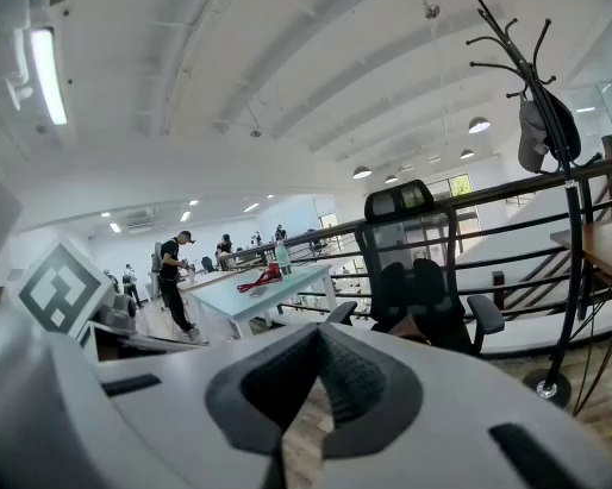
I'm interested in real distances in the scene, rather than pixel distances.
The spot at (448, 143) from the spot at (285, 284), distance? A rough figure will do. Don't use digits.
Twenty feet
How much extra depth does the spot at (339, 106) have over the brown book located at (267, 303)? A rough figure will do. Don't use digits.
Can't see any brown book
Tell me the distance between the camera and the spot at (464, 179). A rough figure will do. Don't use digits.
Fourteen feet
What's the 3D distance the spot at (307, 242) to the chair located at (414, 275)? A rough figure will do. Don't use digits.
Three feet
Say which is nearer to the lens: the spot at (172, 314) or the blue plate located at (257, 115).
No blue plate in view
